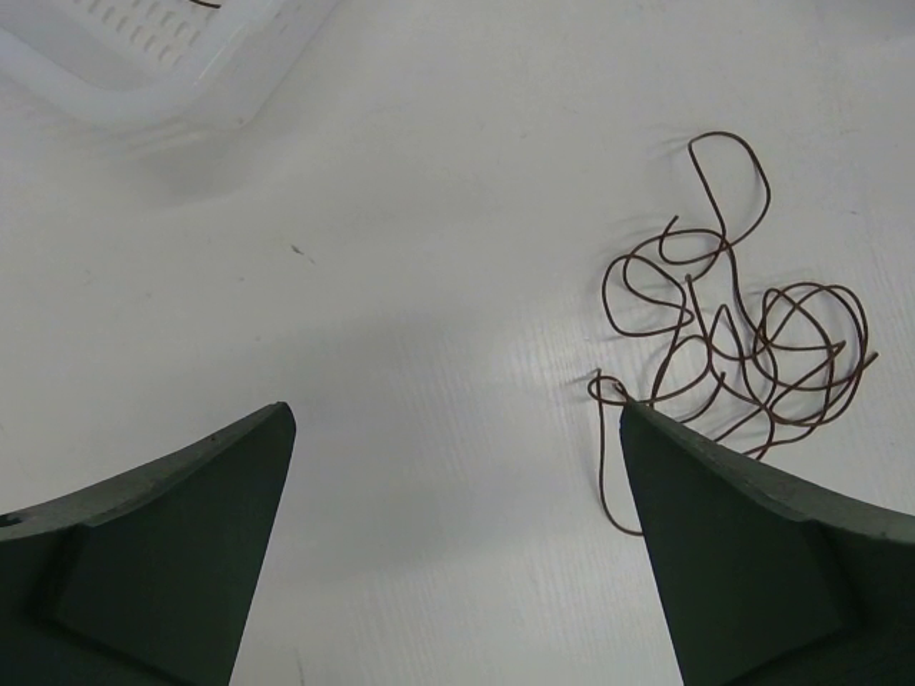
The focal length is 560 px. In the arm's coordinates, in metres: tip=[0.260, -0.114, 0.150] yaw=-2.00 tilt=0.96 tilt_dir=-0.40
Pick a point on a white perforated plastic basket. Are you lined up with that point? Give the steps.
White perforated plastic basket: at (116, 63)
Where the gripper would land if it went straight down: (450, 408)
Offset right in the image ≈ -0.181 m
Offset up in the image ≈ 0.191 m
Image right, in the arm's axes = (cos(yaw), sin(yaw)) = (cos(-2.00), sin(-2.00)) = (-0.416, -0.909)
Image up, in the arm's axes = (-sin(yaw), cos(yaw)) = (0.909, -0.416)
Move = offset right × image right + offset up × image up = -0.181 × (-0.416, -0.909) + 0.191 × (0.909, -0.416) = (0.249, 0.085) m
Target = tip + move = (0.260, -0.114) + (0.249, 0.085) = (0.509, -0.029) m
Length of the move = √(0.249² + 0.085²) = 0.263 m
Lined up (within 0.02 m)? 0.263 ≥ 0.02, so no
